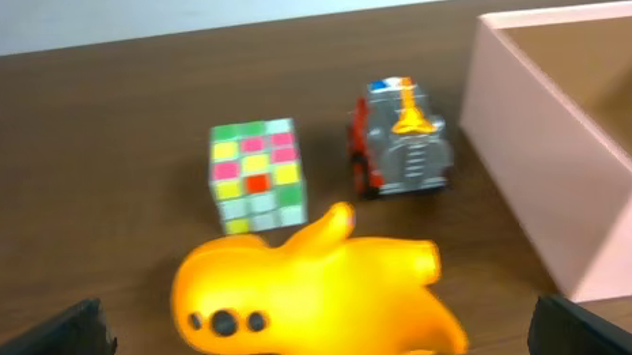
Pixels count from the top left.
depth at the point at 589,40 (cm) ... 34.7
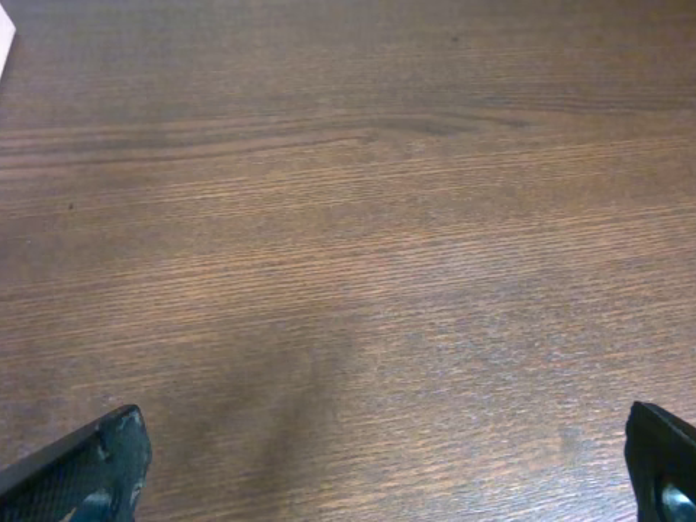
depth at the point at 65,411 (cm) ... 19.4
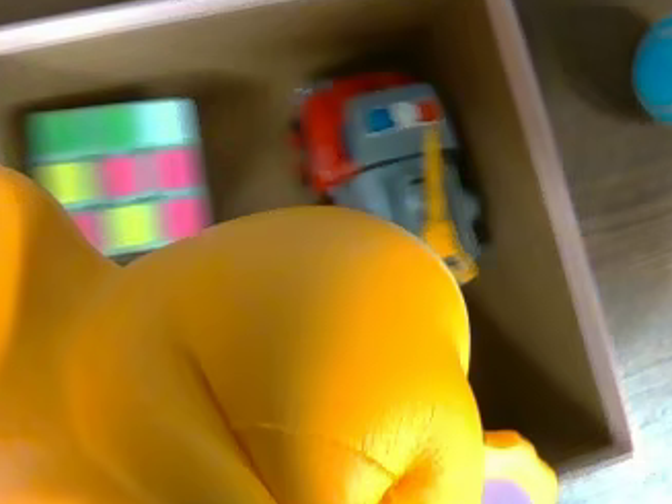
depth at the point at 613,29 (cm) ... 36.4
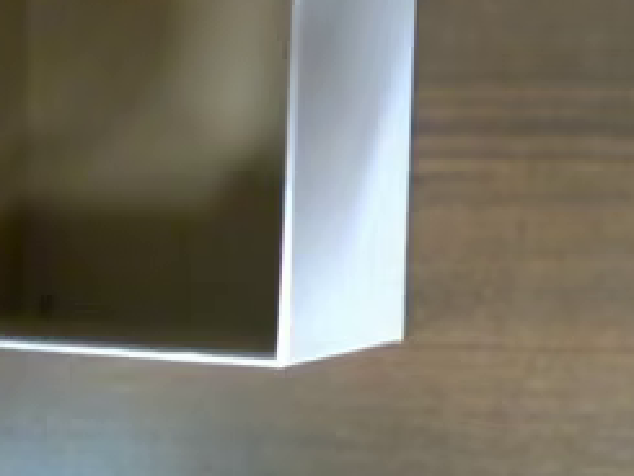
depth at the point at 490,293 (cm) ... 32.5
